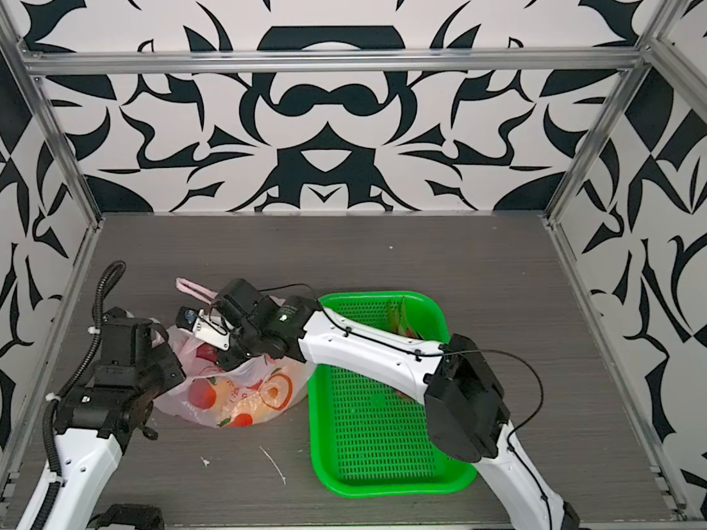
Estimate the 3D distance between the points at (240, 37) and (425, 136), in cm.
46.5
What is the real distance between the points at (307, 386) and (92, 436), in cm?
40.6
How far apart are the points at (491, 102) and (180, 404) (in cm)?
89.1
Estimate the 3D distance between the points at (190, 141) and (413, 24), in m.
0.540
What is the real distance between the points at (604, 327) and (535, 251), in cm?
23.1
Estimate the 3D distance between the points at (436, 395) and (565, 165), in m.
0.910
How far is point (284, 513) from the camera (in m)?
0.806
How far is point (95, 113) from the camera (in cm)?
105.7
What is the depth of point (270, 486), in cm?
84.2
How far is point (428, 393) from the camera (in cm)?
52.3
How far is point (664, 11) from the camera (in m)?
0.879
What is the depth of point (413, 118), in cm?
109.0
